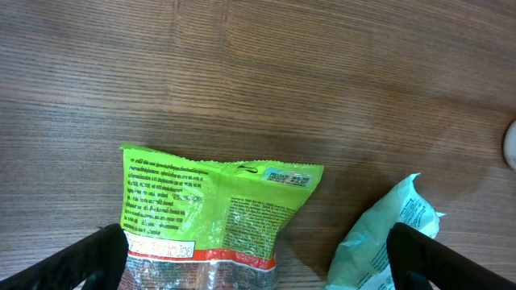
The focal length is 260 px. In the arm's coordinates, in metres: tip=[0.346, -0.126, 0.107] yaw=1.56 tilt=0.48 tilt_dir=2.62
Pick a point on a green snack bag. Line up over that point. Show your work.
Green snack bag: at (208, 209)
Spot straight below the gripper: (225, 188)
Gap right in the image: about -0.012 m
Gap up in the image: about -0.013 m
Image right, in the arm's axes = (cos(yaw), sin(yaw)) = (cos(1.56), sin(1.56)) = (0.011, 1.000)
Image up, in the arm's axes = (-sin(yaw), cos(yaw)) = (-1.000, 0.011)
Move = gap right * image right + gap up * image up = -0.012 * (0.011, 1.000) + (-0.013) * (-1.000, 0.011) = (0.013, -0.012) m
Goal = tip + move = (0.346, -0.126) + (0.013, -0.012) = (0.359, -0.138) m
Length of the move = sqrt(0.013^2 + (-0.012)^2) = 0.018 m
Lined up before the move (within 0.02 m)? 0.018 < 0.02, so yes
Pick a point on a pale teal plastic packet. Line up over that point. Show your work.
Pale teal plastic packet: at (359, 269)
Spot straight below the gripper: (225, 188)
Gap right in the image: about 0.110 m
Gap up in the image: about -0.072 m
Image right, in the arm's axes = (cos(yaw), sin(yaw)) = (cos(1.56), sin(1.56)) = (0.011, 1.000)
Image up, in the arm's axes = (-sin(yaw), cos(yaw)) = (-1.000, 0.011)
Move = gap right * image right + gap up * image up = 0.110 * (0.011, 1.000) + (-0.072) * (-1.000, 0.011) = (0.073, 0.109) m
Goal = tip + move = (0.346, -0.126) + (0.073, 0.109) = (0.419, -0.017) m
Length of the move = sqrt(0.073^2 + 0.109^2) = 0.131 m
Lined up before the move (within 0.02 m)? 0.131 >= 0.02, so no
